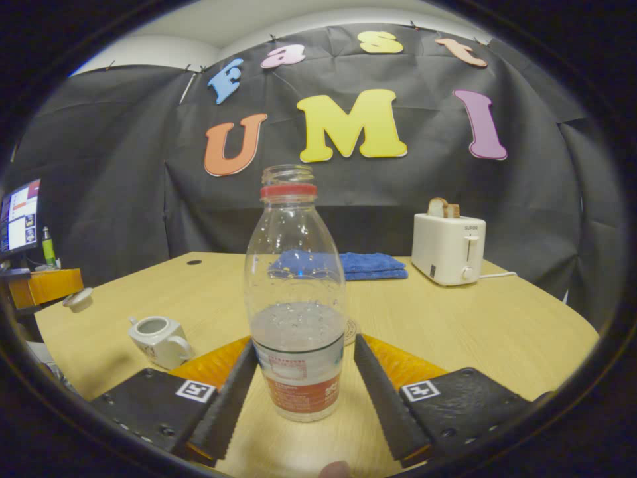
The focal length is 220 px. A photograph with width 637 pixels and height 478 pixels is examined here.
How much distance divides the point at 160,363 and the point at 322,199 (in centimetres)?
62.6

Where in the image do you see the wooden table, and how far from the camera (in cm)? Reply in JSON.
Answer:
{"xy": [480, 332], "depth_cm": 21.8}

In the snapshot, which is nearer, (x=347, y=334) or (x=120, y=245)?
(x=347, y=334)

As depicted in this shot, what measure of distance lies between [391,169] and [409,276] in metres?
0.350

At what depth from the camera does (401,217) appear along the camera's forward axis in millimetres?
613

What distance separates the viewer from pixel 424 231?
0.492 m

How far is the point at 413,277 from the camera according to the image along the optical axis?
0.469 metres

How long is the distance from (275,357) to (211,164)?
0.906m

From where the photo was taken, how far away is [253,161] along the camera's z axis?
28.92 inches

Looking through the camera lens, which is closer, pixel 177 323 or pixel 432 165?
pixel 177 323

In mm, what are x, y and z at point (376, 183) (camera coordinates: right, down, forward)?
(173, -189, 618)

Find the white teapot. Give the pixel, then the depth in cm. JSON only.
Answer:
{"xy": [158, 338], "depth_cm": 15.0}

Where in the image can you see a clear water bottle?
(295,312)

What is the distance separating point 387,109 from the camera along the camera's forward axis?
560 millimetres

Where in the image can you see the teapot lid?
(77, 300)

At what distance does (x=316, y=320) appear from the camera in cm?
10.2

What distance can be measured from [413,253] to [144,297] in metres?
0.693

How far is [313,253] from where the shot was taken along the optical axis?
0.350 feet

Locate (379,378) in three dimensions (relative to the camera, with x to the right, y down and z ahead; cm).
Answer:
(3.1, 7.4, 8.1)

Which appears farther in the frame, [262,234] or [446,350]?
[446,350]

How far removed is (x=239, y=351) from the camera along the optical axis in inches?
4.25
